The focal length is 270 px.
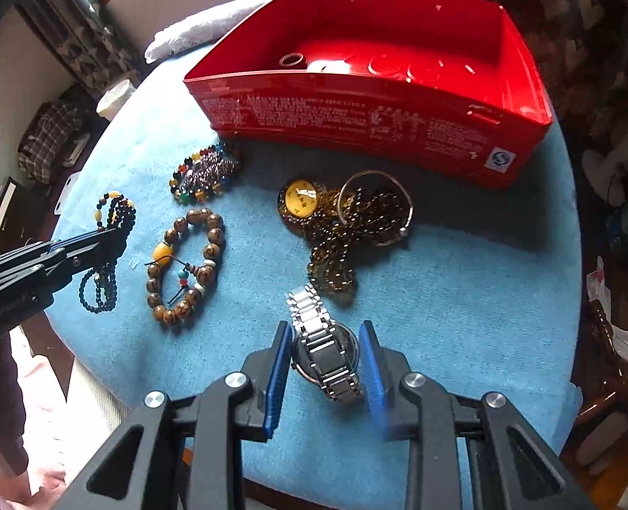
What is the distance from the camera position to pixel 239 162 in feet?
0.642

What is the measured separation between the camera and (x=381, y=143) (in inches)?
6.32

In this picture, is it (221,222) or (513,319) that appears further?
(221,222)

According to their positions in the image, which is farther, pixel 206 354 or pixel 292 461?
pixel 206 354

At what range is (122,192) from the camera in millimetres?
228

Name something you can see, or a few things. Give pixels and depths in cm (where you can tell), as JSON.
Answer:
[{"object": "red box", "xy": [369, 115], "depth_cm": 14.2}, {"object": "blue cloth", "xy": [458, 305], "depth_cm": 13.5}, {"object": "small ring", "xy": [291, 60]}, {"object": "silver metal watch", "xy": [325, 350], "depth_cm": 11.1}, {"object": "brown wooden bead bracelet", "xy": [187, 265]}]

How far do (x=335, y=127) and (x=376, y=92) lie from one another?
42 mm

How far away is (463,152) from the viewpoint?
137mm

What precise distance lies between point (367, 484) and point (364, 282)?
0.390 ft

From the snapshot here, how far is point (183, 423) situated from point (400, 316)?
0.384ft

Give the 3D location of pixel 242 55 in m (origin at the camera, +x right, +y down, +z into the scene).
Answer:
(-0.070, -0.191, 0.203)

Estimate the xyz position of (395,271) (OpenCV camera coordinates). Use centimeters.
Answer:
(4.6, 0.9, 14.9)

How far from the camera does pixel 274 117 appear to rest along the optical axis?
17.1 centimetres

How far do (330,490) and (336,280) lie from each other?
12.4 cm

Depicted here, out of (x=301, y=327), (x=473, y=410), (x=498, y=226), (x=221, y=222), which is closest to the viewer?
(x=473, y=410)

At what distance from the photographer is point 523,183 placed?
0.148 metres

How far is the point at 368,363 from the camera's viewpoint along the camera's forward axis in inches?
3.56

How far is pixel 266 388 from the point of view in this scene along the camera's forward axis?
78 mm
